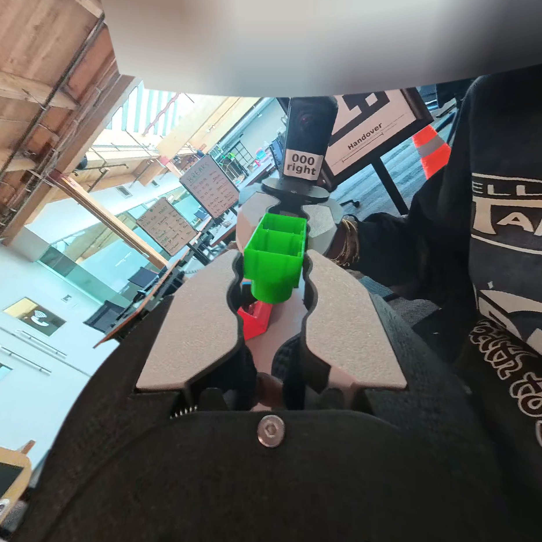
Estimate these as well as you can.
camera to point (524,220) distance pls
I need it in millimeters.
Approximately 184 millimeters.
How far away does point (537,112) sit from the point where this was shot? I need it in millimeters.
Roughly 159 millimeters.
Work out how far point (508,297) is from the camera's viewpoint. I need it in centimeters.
19.9 centimeters, roughly.
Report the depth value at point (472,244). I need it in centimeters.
23.7 centimeters, roughly.
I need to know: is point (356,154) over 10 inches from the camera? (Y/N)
Y
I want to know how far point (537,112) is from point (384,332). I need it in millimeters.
Looks like 213 millimeters.
